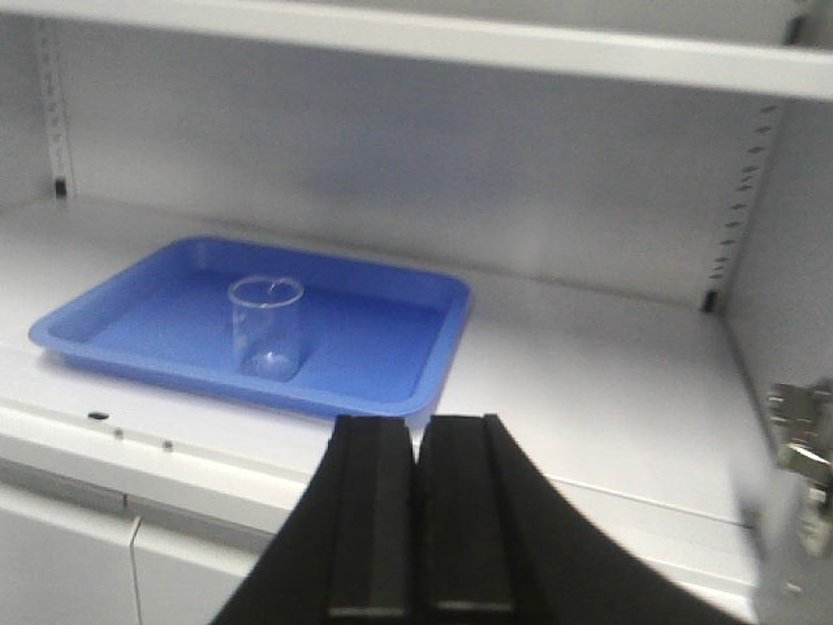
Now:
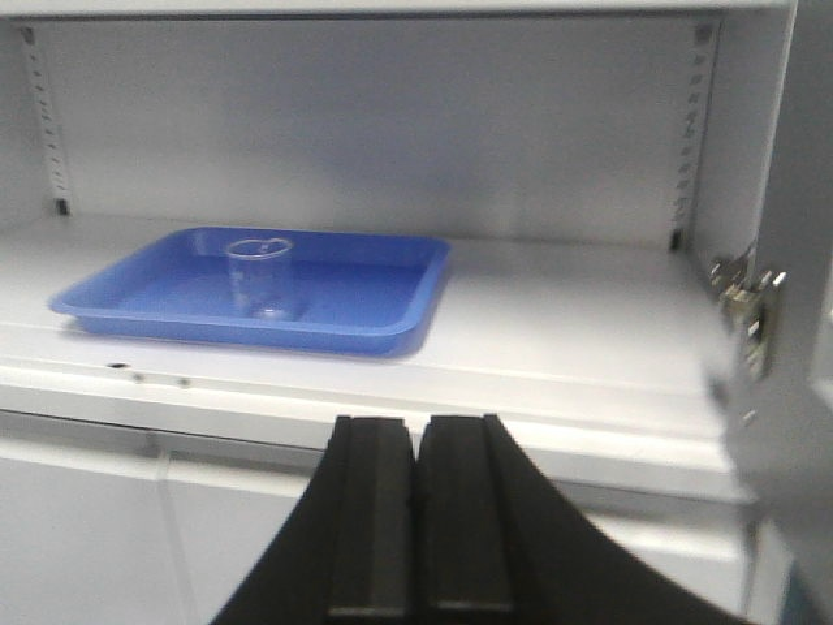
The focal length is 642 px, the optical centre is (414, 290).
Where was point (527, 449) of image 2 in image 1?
hidden
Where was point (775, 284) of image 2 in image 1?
out of view
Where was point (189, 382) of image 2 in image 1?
[173, 446]
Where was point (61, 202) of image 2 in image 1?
[59, 182]
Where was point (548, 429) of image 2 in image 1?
hidden
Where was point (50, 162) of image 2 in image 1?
[50, 138]
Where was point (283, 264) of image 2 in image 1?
[288, 308]
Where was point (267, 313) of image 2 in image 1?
[266, 358]
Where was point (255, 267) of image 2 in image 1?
[258, 309]
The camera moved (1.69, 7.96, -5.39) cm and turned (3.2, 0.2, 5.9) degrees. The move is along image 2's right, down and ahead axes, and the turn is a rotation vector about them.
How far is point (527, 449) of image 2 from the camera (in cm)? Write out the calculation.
Same point in image 1: hidden, so can't triangulate
Depth ≈ 43.2 cm
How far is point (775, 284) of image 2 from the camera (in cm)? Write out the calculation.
Same point in image 1: out of view, so can't triangulate
Depth ≈ 35.4 cm
